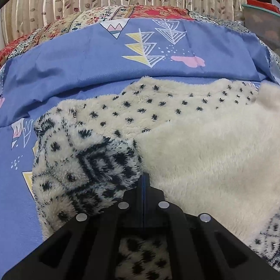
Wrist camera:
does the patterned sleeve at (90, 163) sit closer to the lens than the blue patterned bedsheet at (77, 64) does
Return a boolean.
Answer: True
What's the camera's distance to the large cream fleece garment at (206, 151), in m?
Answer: 0.113 m
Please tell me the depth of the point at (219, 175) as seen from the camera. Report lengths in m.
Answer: 0.101 m
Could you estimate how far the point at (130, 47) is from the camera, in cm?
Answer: 26.2 cm
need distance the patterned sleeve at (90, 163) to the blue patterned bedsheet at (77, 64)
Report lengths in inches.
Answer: 10.4 in
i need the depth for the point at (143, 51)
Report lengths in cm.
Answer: 26.3 cm
